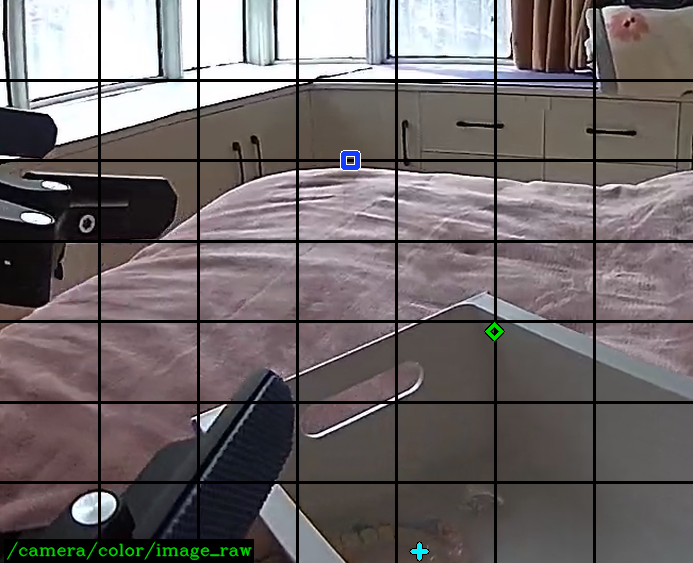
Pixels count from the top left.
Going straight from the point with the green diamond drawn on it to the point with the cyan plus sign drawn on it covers 5.2 inches.
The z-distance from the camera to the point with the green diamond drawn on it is 14.2 inches.
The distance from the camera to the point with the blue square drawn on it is 75.4 inches.
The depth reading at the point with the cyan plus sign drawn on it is 13.0 inches.
